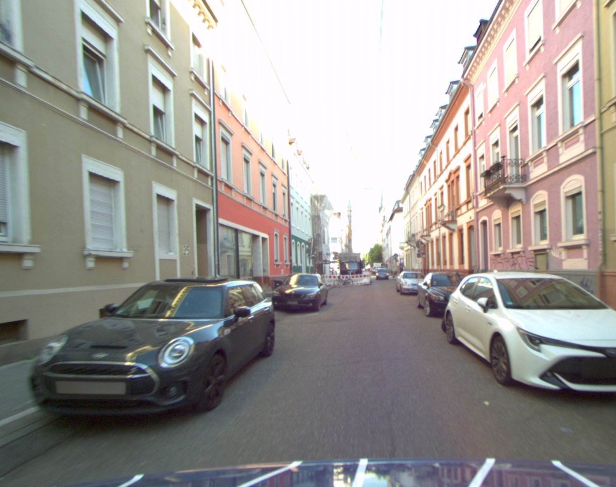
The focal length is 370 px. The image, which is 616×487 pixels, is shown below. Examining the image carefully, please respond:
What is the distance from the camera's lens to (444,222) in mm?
23843

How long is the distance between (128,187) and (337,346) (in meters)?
6.61

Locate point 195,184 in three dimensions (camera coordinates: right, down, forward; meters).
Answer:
(-3.68, -1.96, 13.83)

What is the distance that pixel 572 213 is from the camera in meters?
10.3

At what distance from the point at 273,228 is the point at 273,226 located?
0.72ft

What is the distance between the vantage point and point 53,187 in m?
8.06

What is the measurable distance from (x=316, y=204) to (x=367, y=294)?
24.0 metres

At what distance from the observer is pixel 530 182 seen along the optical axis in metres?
12.7

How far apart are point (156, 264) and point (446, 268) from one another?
2235 cm

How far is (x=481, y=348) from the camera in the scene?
5.04m

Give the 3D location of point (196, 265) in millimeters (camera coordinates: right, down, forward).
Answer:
(-3659, 805, 13534)

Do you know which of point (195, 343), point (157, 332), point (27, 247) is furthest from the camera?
point (27, 247)

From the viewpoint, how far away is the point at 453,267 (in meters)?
25.4

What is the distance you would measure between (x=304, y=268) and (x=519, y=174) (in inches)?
937

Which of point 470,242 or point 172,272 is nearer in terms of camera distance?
point 172,272

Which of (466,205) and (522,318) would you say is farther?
(466,205)

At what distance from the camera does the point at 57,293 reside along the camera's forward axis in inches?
310

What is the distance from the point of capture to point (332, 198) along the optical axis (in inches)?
1846

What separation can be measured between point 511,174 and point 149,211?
522 inches

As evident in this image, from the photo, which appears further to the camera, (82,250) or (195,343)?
(82,250)

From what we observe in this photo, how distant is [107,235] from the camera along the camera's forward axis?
379 inches

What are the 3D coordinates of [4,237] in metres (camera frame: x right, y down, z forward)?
(-4.96, -0.06, 7.16)

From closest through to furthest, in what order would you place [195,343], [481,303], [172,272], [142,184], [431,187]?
[195,343] < [481,303] < [142,184] < [172,272] < [431,187]
